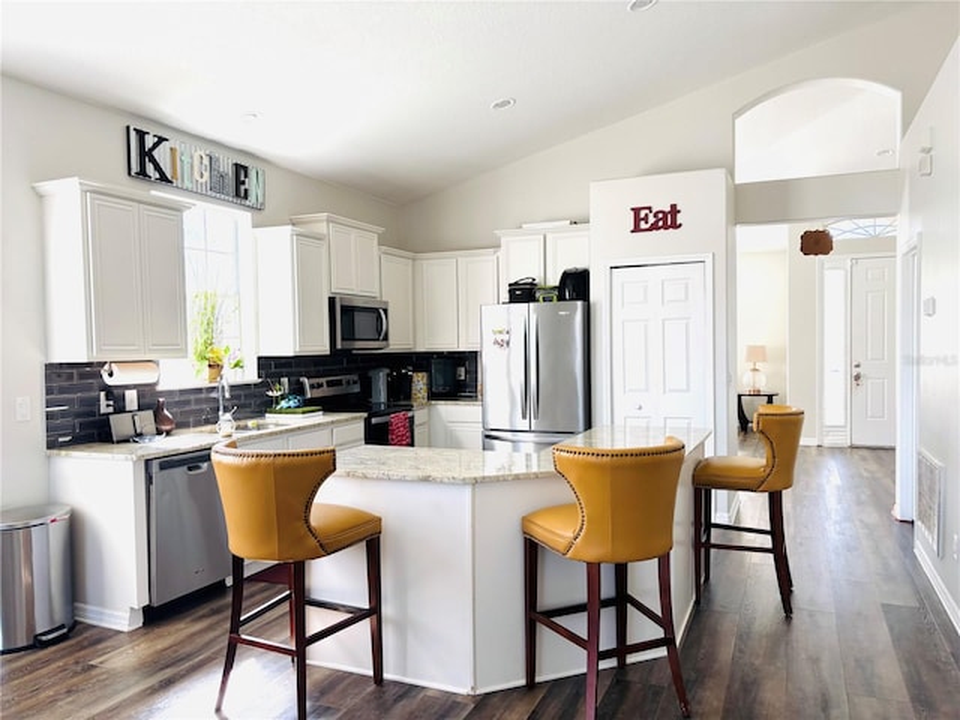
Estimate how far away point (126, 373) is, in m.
3.852
